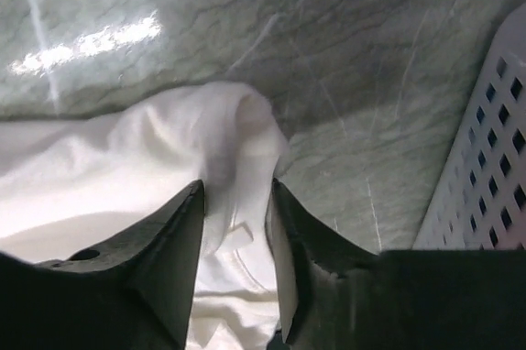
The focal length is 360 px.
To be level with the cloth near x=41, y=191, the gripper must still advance 0.7 cm.
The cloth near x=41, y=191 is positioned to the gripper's left.
